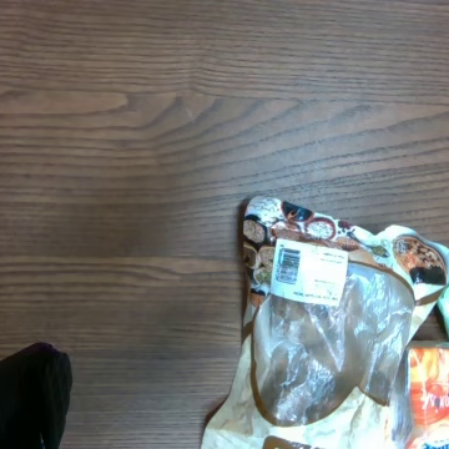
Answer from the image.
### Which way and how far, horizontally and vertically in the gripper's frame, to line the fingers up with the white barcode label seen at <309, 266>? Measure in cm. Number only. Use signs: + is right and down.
[+3.5, +7.1]

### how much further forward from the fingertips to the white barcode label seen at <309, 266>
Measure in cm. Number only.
16.0

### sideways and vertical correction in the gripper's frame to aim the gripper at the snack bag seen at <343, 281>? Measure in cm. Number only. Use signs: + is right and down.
[+5.8, +8.0]

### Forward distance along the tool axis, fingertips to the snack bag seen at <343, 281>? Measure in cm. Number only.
15.6

